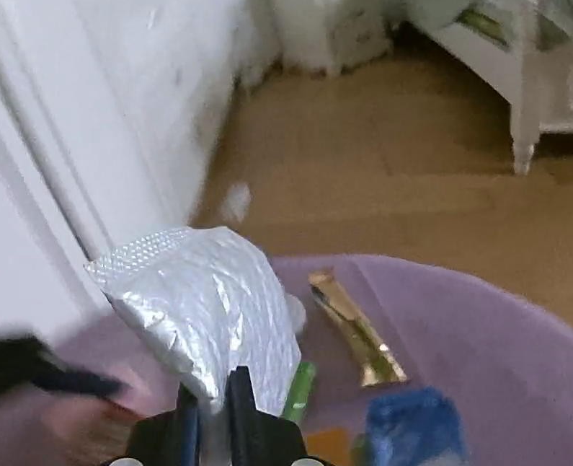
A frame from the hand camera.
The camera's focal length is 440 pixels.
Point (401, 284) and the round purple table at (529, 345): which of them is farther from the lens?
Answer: Point (401, 284).
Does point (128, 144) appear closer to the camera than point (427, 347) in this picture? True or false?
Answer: False.
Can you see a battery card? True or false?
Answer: False.
